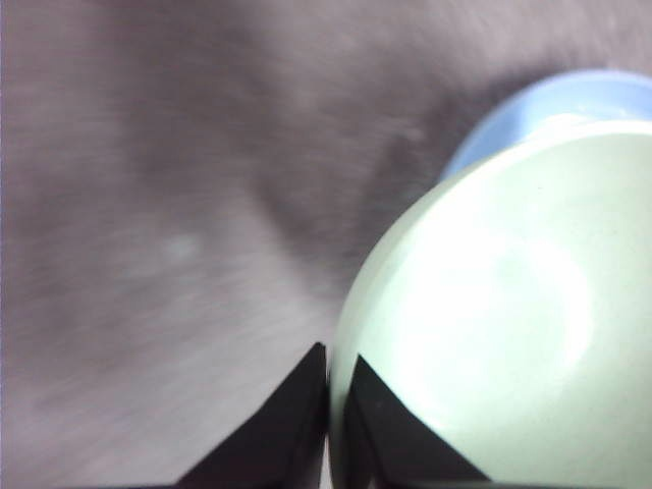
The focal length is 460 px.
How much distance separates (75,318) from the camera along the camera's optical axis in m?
0.205

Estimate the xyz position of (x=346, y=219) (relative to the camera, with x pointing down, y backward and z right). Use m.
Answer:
(-0.013, -0.228, 0.006)

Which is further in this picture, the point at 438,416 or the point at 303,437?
the point at 438,416

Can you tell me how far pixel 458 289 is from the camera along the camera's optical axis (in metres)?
0.135

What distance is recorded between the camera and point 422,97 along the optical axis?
9.29 inches

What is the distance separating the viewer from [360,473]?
0.283 feet

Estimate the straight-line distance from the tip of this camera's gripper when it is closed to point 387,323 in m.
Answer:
0.016

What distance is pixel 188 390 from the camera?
21.3 centimetres

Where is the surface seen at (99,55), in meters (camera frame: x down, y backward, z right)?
(-0.084, -0.206, -0.104)

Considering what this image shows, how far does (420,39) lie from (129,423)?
231 millimetres

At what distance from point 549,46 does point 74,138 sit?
0.795 feet

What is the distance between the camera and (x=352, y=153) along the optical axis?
0.229 m

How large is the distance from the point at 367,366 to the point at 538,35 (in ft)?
0.740

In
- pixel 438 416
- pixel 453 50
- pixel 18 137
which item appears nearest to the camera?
pixel 438 416

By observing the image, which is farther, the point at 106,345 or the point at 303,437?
the point at 106,345

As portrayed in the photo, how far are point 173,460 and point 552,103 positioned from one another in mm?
252

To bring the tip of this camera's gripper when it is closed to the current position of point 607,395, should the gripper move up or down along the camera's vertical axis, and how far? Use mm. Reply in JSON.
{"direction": "down", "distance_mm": 20}

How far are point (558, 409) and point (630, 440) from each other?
2.5 centimetres

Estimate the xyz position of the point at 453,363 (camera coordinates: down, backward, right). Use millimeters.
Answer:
(36, -140, 36)

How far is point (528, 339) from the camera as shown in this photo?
146 millimetres

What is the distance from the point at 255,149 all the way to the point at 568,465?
17.6cm

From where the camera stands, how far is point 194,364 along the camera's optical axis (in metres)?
0.214

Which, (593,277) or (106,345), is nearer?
(593,277)

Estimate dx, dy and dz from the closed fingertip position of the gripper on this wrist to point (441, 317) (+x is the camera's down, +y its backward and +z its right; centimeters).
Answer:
(-0.8, -1.2, 3.1)

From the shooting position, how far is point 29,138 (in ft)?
0.659

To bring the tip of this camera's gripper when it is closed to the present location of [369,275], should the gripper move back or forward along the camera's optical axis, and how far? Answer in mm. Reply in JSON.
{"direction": "back", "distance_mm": 25}

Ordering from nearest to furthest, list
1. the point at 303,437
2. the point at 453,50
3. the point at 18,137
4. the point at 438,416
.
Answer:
the point at 303,437
the point at 438,416
the point at 18,137
the point at 453,50
